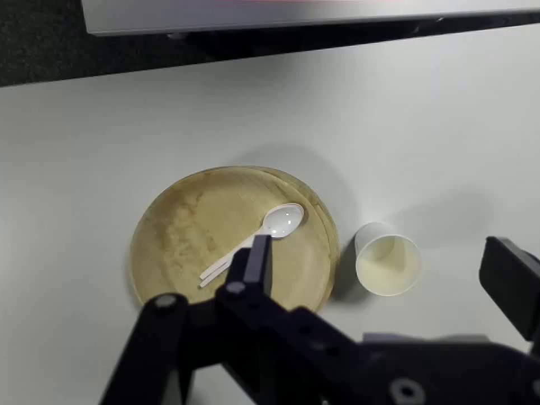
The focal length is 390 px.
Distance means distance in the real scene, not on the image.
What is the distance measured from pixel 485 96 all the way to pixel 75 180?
54.0 cm

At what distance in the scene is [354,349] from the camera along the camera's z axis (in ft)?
0.269

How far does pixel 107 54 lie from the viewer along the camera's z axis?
50.42 inches

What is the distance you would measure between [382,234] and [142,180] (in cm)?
31.6

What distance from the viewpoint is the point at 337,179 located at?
505mm

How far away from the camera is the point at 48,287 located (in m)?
0.566

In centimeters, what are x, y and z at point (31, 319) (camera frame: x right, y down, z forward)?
(-33.9, 16.8, 58.0)

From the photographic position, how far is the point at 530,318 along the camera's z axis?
118mm

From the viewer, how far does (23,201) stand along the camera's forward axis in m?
0.537

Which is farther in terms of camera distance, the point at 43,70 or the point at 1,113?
the point at 43,70

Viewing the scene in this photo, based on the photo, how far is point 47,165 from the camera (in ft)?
1.718

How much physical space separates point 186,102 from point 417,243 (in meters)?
0.360

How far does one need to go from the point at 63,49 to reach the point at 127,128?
3.269 ft

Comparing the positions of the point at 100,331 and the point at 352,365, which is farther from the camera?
the point at 100,331

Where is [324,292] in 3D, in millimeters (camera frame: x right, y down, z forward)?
(71, 116, 495)

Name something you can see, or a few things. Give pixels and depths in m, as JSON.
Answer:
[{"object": "spoon", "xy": [283, 221], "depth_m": 0.484}]

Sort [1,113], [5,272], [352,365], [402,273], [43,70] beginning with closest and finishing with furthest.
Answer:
1. [352,365]
2. [402,273]
3. [1,113]
4. [5,272]
5. [43,70]

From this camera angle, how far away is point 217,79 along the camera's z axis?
485 mm
